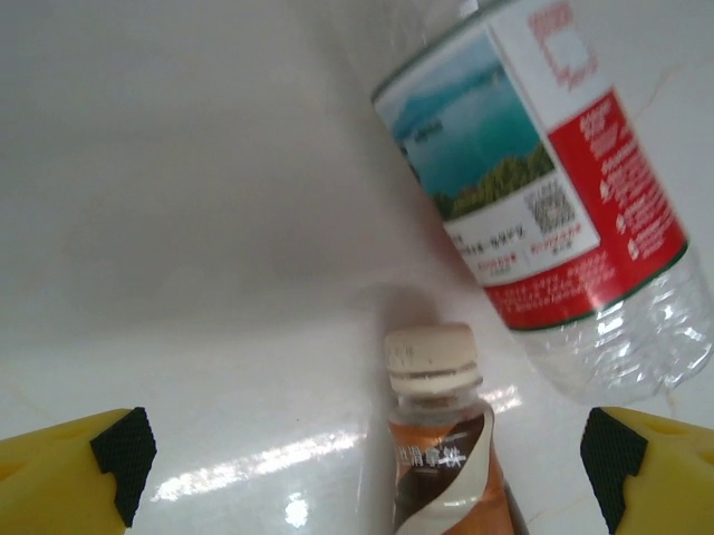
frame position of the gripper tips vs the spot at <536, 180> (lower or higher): Lower.
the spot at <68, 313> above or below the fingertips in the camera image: Above.
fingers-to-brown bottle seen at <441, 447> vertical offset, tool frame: 40 millimetres down.
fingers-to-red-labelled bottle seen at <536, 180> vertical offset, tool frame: 41 millimetres up.
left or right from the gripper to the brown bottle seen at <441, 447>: Right.
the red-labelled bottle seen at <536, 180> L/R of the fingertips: Right.
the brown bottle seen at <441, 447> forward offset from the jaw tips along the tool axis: 31 millimetres.
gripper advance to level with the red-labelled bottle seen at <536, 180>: 52 millimetres.
